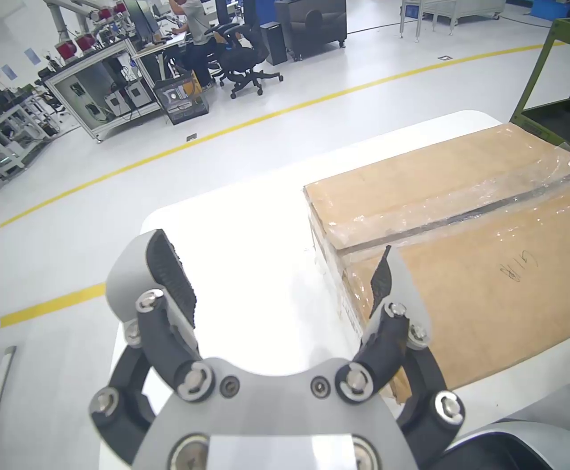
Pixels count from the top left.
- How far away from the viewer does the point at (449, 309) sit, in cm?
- It's about 16.6 centimeters away.
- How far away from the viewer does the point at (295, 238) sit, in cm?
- It's about 43.9 centimeters away.
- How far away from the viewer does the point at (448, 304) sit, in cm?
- It's about 16.8 centimeters away.
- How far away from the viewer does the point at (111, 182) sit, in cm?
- It's about 202.4 centimeters away.
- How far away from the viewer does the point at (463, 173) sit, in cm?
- It's about 23.8 centimeters away.
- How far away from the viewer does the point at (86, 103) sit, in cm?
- It's about 245.3 centimeters away.
